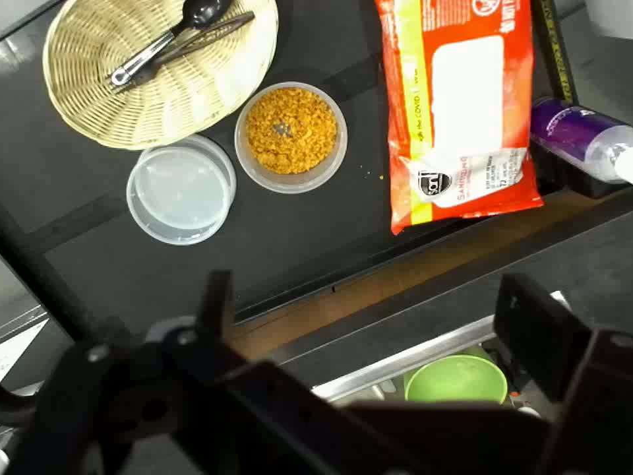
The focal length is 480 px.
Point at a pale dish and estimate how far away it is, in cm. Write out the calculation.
Location: (182, 190)
Opposite edges: (129, 210), (236, 176)
Span in the image = √((236 − 129)² + (210 − 176)²) = 112 px
Physical span ≈ 13.4 cm
Distance from the camera = focal length × physical span / span in the image = 480 × 13.4 / 112 = 57.4 cm
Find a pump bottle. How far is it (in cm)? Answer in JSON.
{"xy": [580, 135], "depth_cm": 41.4}
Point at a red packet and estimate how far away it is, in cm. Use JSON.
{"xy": [465, 112], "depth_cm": 46.8}
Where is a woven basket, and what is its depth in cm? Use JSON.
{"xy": [198, 99], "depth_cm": 50.7}
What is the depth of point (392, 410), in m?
0.094
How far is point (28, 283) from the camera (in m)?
0.614
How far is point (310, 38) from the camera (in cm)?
49.4
